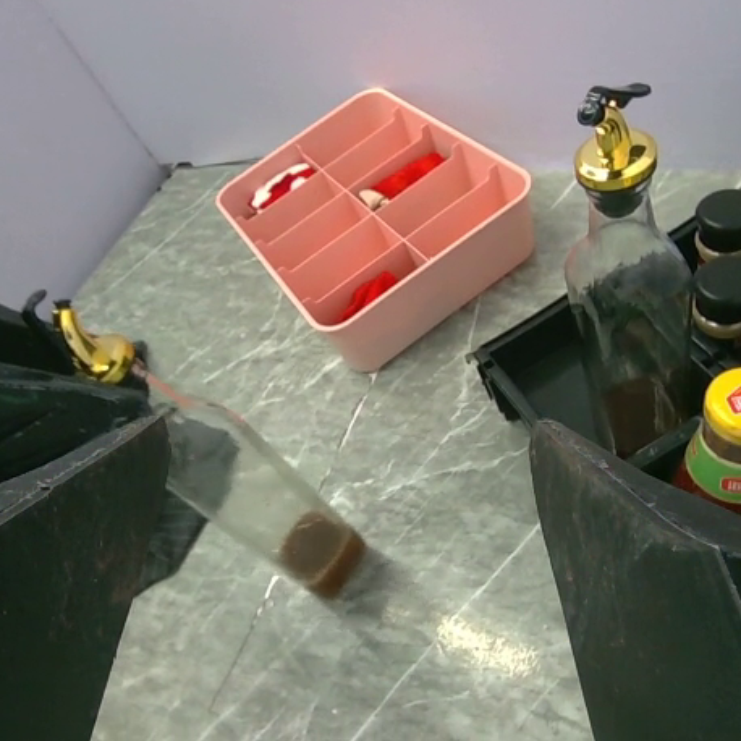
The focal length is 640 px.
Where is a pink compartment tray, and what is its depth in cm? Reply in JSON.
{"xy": [317, 264], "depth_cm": 63.7}
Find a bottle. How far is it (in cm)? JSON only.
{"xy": [626, 275], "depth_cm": 31.9}
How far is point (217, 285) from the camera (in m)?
0.773
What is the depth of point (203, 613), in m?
0.520
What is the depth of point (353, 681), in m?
0.447
